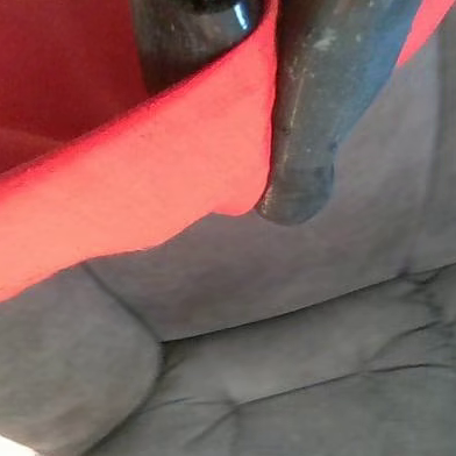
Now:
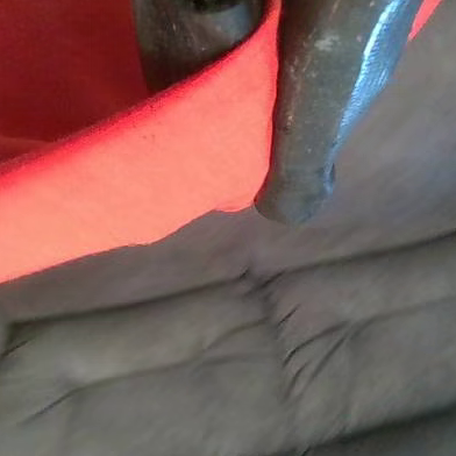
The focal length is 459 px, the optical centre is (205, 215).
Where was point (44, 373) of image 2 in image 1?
[203, 393]
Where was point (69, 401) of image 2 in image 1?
[231, 421]
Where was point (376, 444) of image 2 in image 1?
out of view
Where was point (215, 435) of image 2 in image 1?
[396, 455]
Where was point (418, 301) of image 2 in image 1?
out of view
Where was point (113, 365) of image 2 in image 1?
[272, 382]
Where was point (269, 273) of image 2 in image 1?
[432, 270]
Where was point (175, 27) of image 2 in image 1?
on the gripper
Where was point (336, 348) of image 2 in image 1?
out of view
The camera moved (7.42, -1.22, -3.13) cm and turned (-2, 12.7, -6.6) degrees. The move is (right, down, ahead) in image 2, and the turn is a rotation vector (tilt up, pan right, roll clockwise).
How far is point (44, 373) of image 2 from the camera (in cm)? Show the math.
Same point in image 1: (203, 393)
Lens distortion: small
With the camera's turn undone = (203, 393) rotated by (2, -12.7, 6.6) degrees = (80, 373)
Disparity in x = 80 − 44 = 36 px
Pixels from centre = 80 − 205 = -125 px
Depth = (focal length × move right − pixels from centre × move ahead) / disparity = (459 × 7.42 − (-125) × (-3.13)) / 36 = (3405.78 − 391.25) / 36 = 3014.53 / 36 = 83.7 cm
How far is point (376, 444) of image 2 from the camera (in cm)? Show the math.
Same point in image 1: out of view, so can't triangulate
Depth ≈ 82.3 cm
